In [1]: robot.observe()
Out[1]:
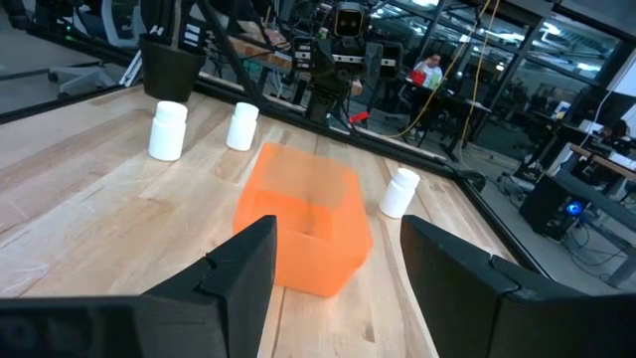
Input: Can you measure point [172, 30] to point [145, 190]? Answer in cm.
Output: 44.6
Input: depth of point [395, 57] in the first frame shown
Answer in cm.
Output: 55.2
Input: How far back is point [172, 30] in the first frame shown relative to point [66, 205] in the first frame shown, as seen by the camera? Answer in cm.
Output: 35.5
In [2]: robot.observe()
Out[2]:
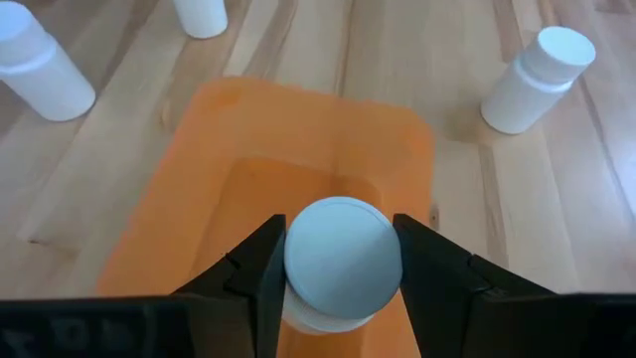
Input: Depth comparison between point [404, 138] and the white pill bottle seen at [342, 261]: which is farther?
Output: point [404, 138]
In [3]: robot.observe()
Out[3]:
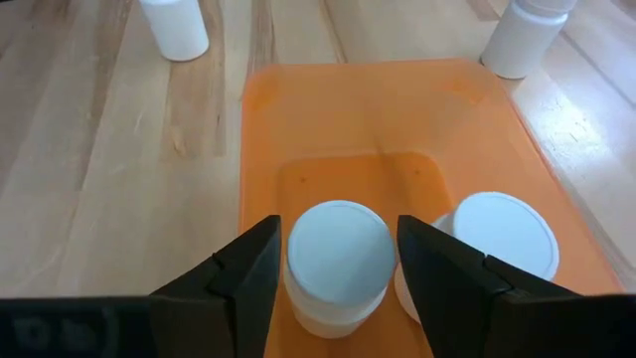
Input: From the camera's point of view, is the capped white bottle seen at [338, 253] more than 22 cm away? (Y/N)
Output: N
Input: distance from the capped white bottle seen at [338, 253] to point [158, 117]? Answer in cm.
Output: 18.8
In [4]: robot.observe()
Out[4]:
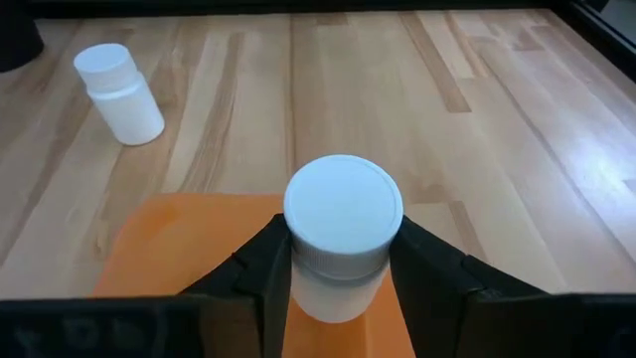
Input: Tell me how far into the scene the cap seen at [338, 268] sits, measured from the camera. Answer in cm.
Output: 9.1
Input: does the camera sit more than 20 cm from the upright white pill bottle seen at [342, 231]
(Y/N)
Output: N
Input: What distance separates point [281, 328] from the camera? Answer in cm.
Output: 8.3
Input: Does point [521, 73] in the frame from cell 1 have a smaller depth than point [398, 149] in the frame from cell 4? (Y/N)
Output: N
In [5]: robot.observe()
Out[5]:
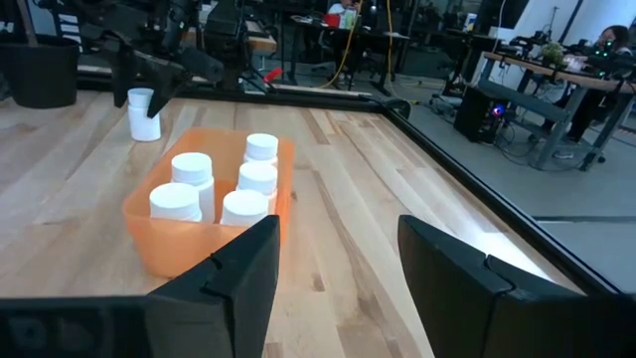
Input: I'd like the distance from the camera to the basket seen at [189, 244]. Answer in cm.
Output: 24.0
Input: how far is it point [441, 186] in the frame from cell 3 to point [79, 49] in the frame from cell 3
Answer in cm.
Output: 30.7
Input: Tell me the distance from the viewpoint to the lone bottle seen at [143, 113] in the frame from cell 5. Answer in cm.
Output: 45.5
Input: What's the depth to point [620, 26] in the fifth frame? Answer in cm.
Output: 272.7
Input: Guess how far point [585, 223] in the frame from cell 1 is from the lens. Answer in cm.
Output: 279.0
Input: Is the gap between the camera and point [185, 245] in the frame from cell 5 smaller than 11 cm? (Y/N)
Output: N
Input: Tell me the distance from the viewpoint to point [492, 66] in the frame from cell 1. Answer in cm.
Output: 379.9
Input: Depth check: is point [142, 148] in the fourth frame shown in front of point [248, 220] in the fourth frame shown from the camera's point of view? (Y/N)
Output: N
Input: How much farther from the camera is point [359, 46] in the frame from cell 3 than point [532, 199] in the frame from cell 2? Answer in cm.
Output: 5.3
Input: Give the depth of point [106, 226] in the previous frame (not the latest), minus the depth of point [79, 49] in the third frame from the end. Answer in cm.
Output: -5.0
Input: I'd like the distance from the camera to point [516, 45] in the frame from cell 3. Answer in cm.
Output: 23.9
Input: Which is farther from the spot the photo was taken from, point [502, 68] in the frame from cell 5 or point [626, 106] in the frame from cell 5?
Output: point [502, 68] in the frame from cell 5
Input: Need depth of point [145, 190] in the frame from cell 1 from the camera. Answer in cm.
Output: 35.8
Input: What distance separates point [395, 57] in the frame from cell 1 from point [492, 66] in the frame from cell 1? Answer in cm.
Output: 396.3
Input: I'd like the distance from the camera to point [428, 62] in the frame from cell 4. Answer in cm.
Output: 34.5
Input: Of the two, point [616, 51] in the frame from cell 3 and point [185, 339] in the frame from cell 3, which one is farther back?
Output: point [616, 51] in the frame from cell 3
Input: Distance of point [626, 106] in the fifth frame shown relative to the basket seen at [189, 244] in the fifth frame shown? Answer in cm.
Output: 357.8
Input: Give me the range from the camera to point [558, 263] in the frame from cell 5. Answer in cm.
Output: 35.9
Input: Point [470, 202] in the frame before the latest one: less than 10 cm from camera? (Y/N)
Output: N
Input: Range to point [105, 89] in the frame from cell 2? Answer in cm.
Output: 25.3
